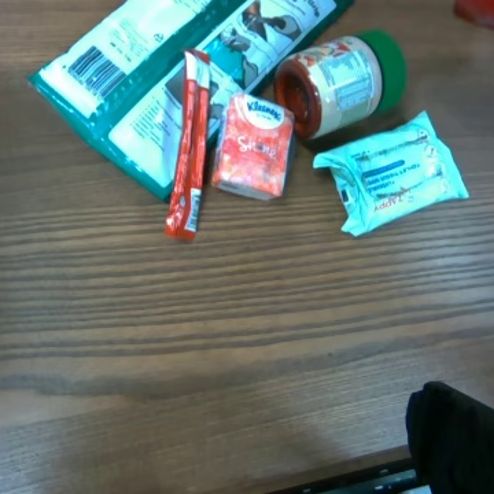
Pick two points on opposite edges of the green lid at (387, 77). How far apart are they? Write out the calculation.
True size ~ 5.9 cm
Edges: (376, 31), (394, 105)
Apparent size = sqrt((394 - 376)**2 + (105 - 31)**2) = 76 px
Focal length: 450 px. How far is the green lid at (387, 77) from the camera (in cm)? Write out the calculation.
Depth = focal length * true size / apparent size = 450 * 5.9 / 76 = 34.9 cm
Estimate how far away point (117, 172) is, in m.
0.353
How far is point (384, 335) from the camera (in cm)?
37.4
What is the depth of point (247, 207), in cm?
36.9
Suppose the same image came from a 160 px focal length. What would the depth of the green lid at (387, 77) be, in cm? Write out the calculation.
Depth = focal length * true size / apparent size = 160 * 5.9 / 76 = 12.4 cm
